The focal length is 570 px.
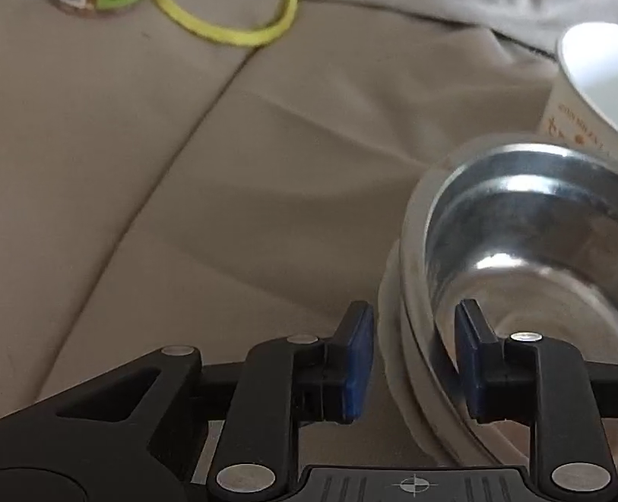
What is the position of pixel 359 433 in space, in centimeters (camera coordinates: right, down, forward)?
(1.8, 7.4, 22.1)

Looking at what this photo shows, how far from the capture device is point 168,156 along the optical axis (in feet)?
1.01

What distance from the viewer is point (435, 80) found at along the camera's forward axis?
14.45 inches

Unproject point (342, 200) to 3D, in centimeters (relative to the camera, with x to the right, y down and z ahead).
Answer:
(1.7, -2.6, 29.6)

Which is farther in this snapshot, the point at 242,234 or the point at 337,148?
the point at 337,148

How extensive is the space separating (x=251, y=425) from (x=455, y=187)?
0.13 meters

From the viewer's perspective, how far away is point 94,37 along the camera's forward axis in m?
0.34

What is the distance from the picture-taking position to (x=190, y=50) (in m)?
0.37

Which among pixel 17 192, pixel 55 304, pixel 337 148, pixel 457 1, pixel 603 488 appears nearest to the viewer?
pixel 603 488

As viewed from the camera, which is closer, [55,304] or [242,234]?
[55,304]

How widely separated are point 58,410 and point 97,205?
0.21m

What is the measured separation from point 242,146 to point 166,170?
4.6cm

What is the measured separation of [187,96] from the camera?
0.34 metres

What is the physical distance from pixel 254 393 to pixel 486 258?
14.7 centimetres

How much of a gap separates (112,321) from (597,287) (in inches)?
8.16

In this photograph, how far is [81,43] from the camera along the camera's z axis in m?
0.34

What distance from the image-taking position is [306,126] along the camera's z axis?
33.3 cm

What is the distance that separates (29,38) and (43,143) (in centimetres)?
9.7

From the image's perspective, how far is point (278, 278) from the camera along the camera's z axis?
265mm

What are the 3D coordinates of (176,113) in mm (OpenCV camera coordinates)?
(-81, -80, 329)

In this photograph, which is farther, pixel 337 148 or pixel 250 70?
pixel 250 70

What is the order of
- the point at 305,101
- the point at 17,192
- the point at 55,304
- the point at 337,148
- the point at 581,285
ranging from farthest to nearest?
the point at 305,101 > the point at 337,148 > the point at 17,192 > the point at 55,304 > the point at 581,285

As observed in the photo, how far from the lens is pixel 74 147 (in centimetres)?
29.2
